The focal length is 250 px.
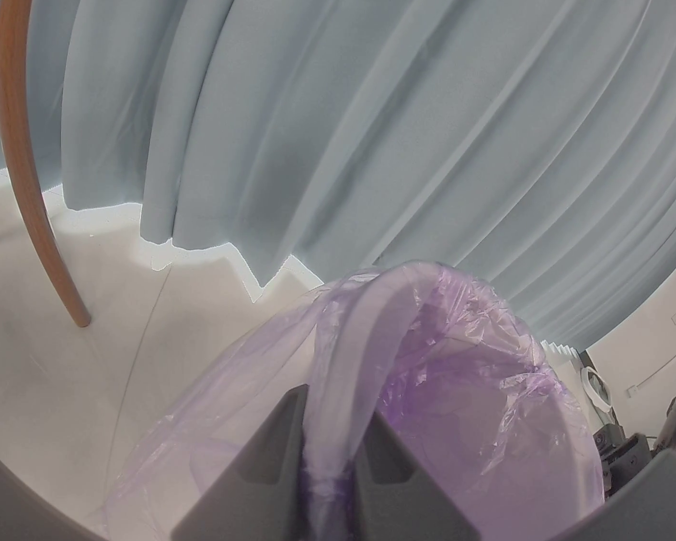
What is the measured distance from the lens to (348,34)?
0.863 feet

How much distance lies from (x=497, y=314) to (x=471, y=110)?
0.34 meters

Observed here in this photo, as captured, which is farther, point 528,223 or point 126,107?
point 528,223

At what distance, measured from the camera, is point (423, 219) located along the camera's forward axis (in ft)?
1.83

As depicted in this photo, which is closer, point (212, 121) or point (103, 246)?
point (212, 121)

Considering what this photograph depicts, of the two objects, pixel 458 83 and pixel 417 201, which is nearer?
pixel 458 83

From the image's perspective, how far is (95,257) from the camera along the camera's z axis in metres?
0.34

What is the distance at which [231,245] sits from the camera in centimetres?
55.5

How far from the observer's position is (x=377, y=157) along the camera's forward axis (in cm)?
42.8

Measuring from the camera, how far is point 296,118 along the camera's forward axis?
13.77 inches

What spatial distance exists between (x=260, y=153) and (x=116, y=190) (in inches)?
12.54

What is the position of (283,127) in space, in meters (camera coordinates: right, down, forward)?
(-0.087, -0.236, 0.366)

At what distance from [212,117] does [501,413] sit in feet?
1.52

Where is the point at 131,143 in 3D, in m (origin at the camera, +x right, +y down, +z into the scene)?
(-0.383, -0.236, 0.335)

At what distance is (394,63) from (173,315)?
51.8 centimetres

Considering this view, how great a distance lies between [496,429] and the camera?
156 mm

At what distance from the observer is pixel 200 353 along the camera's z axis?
36.8 cm

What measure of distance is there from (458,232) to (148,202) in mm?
627

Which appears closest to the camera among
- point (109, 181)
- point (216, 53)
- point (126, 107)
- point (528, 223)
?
point (216, 53)

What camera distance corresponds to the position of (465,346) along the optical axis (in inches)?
6.56

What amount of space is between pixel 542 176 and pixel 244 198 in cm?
67.7

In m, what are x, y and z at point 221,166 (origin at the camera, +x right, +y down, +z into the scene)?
(-0.188, -0.169, 0.358)

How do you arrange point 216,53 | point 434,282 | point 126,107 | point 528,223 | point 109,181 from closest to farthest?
point 434,282 → point 216,53 → point 126,107 → point 109,181 → point 528,223
